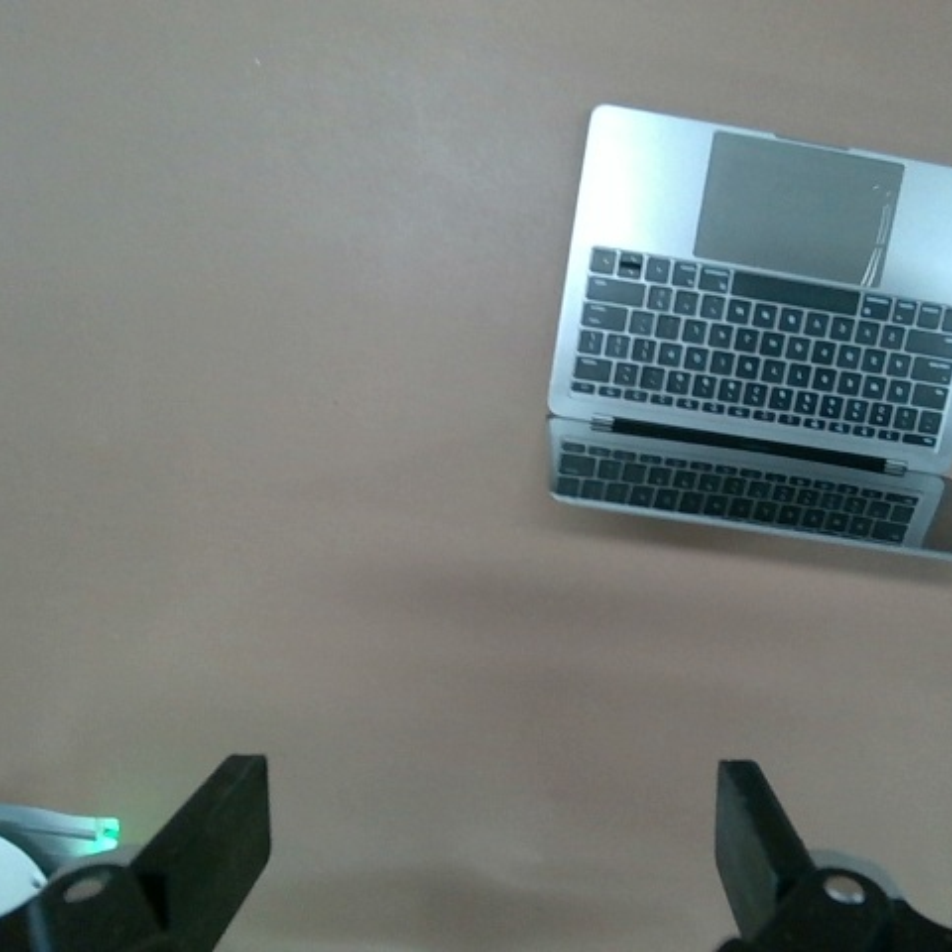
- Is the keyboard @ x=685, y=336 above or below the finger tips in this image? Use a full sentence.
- The keyboard @ x=685, y=336 appears above the finger tips in the image.
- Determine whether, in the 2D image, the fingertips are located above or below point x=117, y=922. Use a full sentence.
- The fingertips appear above point x=117, y=922 in the 2D image.
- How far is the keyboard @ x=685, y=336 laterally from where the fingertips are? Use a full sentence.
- The lateral move that lines the hand up with the keyboard @ x=685, y=336 is 10.9 centimeters to the right.
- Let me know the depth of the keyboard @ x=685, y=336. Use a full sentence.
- Measured from the camera, the keyboard @ x=685, y=336 is 54.0 centimeters away.
